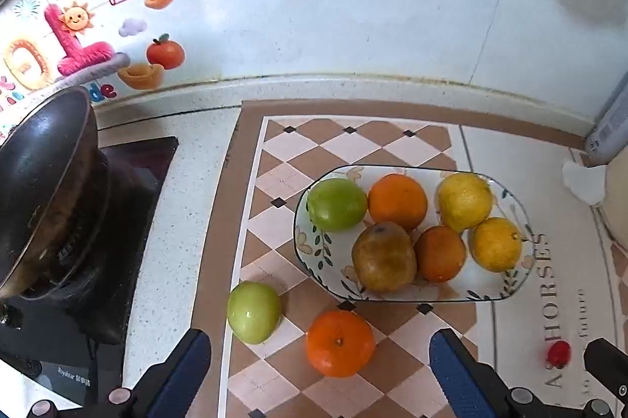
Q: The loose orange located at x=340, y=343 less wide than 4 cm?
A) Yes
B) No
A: B
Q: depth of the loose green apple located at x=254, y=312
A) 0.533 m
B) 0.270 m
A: B
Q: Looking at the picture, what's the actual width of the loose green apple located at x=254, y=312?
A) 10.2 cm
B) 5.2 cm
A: B
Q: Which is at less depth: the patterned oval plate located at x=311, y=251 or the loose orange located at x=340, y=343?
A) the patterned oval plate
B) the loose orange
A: B
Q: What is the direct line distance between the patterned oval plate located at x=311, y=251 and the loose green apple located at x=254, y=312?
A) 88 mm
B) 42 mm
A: A
